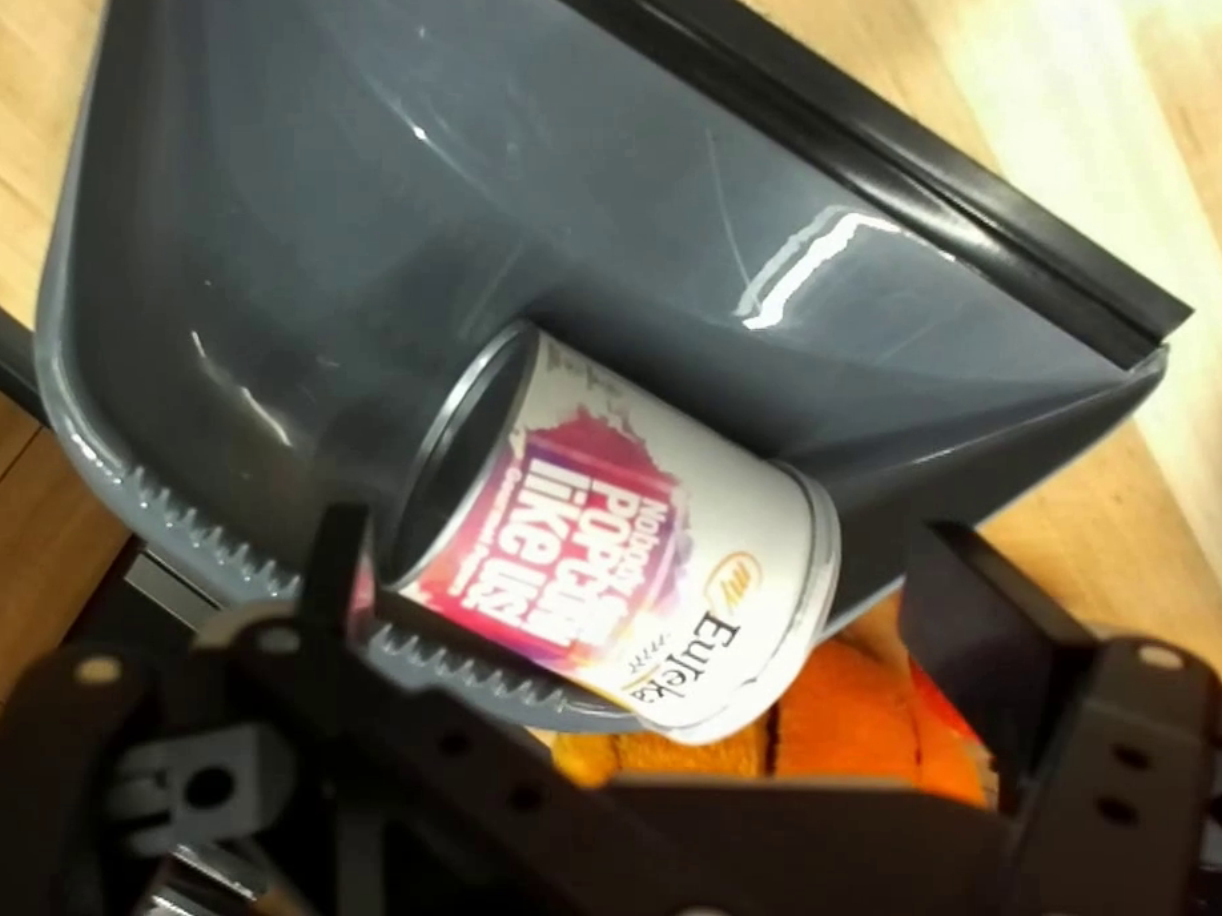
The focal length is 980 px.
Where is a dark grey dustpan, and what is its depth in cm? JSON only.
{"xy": [426, 148], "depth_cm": 23.7}
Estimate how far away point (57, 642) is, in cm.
221.9
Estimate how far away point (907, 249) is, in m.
0.210
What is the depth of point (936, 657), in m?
0.150
